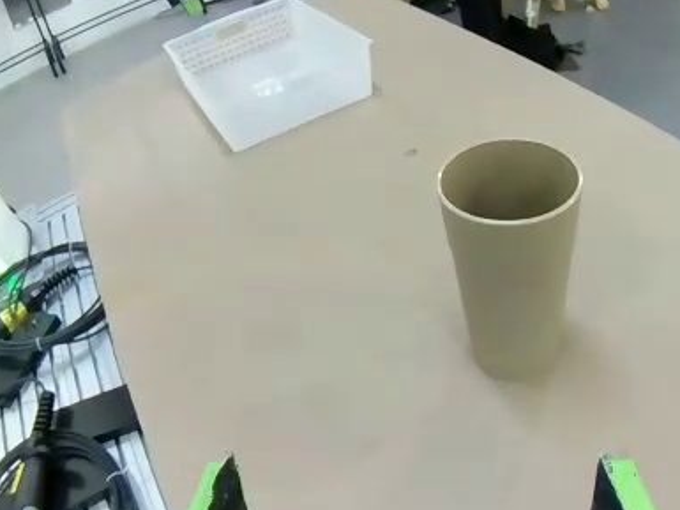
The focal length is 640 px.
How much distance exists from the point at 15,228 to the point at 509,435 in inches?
32.78

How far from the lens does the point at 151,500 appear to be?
0.604 meters

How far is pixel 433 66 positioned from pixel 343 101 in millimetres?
140

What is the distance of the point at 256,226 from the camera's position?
64.2cm

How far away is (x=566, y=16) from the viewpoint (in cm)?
275.9

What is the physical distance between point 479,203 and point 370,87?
413 millimetres

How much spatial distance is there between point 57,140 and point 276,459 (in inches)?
112.43

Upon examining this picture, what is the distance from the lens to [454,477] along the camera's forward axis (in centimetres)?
39.9

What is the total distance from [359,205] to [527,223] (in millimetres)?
310

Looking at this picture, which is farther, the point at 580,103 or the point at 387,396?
the point at 580,103

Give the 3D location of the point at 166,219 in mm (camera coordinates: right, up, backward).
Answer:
(-191, 40, -690)

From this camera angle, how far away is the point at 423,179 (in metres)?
0.641

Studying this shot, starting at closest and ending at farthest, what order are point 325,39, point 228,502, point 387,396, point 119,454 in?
point 228,502
point 387,396
point 119,454
point 325,39

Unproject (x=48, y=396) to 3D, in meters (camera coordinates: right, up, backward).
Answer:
(-0.340, -0.157, -0.677)

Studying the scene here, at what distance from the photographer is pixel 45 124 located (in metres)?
3.065

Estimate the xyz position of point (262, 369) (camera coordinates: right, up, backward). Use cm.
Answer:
(-6.3, -9.1, -50.4)

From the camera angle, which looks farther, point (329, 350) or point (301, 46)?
point (301, 46)

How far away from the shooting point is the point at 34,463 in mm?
600

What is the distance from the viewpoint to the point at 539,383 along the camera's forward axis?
437mm

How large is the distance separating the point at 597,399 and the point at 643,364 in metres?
0.049

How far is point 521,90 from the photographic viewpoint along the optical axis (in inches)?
28.86

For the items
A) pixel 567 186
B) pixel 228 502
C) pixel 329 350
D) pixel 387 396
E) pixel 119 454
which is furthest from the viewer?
pixel 119 454

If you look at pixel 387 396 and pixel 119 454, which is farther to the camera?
pixel 119 454
